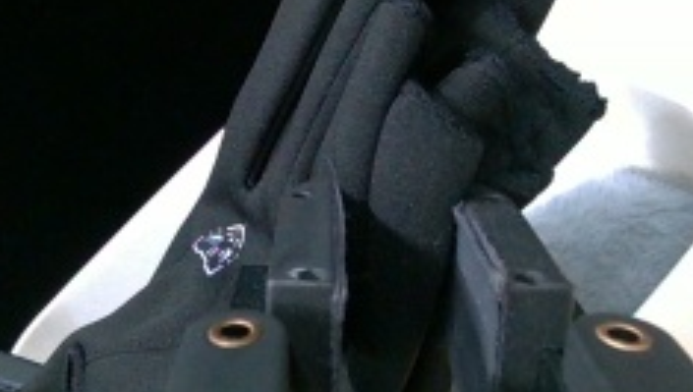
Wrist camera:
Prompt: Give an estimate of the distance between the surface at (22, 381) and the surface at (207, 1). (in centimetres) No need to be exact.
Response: 75

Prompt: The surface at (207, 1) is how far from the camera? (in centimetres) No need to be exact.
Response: 86

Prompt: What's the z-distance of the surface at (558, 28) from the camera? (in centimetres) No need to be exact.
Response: 36

